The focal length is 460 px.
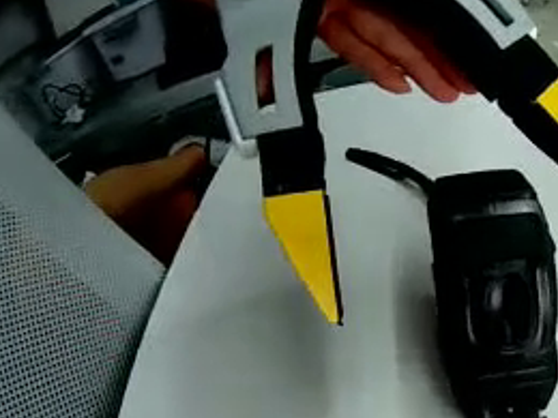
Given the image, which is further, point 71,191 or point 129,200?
point 129,200

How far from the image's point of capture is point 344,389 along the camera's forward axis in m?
0.20

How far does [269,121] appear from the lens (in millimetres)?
159

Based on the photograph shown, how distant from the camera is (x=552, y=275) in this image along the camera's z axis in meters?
0.14

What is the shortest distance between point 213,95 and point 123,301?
862 millimetres

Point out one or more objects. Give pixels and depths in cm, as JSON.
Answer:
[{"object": "tape measure", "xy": [494, 305], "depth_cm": 13.6}]

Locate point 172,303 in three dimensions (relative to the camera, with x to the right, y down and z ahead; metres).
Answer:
(-0.074, 0.059, 0.303)

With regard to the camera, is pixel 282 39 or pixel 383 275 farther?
pixel 383 275

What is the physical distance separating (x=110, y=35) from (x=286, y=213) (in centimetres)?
142.4

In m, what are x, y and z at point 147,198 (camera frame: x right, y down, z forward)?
(-0.259, -0.032, 0.866)

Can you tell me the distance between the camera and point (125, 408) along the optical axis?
245 millimetres

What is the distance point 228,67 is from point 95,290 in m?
0.20

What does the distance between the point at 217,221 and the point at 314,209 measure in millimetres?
217

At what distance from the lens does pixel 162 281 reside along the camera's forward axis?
1.146ft

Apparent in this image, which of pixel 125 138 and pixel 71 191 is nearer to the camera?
pixel 71 191

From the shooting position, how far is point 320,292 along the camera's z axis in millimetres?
157

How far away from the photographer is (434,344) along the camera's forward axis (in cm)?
20.1

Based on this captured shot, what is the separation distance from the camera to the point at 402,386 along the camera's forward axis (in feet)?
0.62
